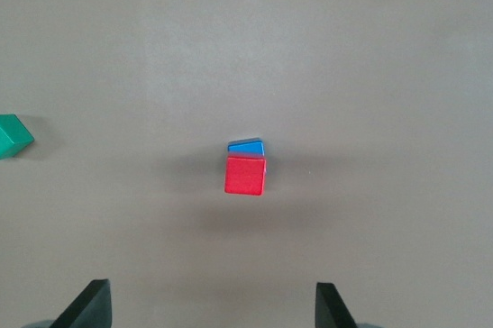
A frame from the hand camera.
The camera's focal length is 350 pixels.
Measured from the fingertips, the red block located at column 246, row 168 is 287 millimeters away.
